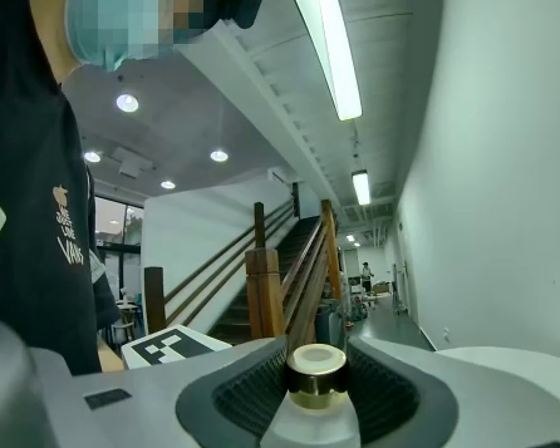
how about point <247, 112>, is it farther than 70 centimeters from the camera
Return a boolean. true
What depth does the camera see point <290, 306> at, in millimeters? about 1539 millimeters
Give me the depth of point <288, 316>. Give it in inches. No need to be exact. about 57 inches
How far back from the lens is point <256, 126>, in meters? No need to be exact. about 1.75 meters
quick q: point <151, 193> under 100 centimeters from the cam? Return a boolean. false
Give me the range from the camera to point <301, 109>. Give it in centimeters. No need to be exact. about 189 centimeters
